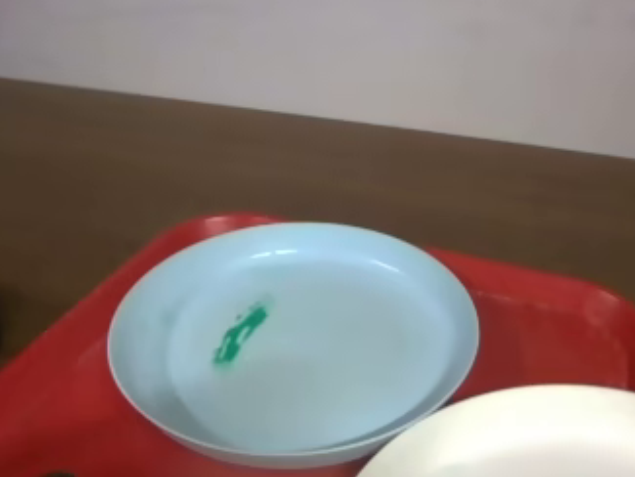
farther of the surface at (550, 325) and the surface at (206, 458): the surface at (550, 325)
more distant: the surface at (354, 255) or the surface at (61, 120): the surface at (61, 120)
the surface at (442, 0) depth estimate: 21.9 inches
